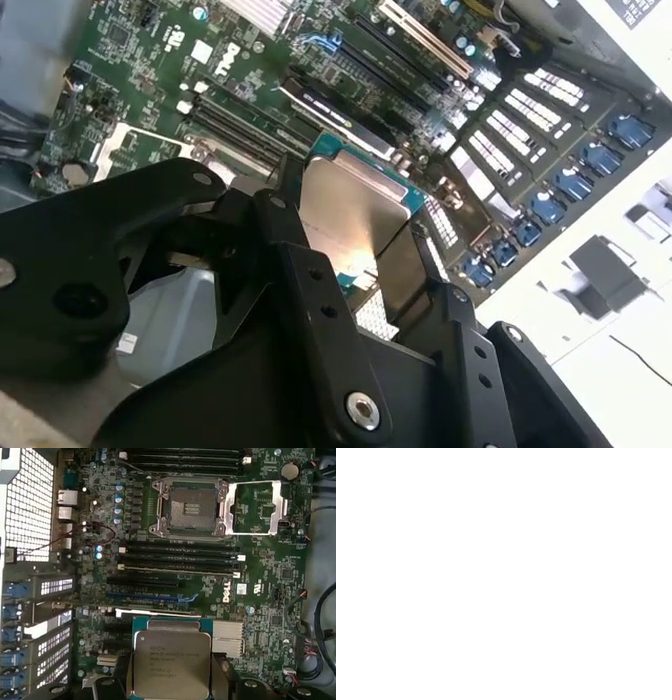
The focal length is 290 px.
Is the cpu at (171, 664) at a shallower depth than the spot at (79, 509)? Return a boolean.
true
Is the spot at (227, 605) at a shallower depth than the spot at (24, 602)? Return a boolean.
false
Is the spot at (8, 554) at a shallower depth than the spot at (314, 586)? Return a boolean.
true
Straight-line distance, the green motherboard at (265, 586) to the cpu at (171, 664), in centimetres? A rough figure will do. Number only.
24
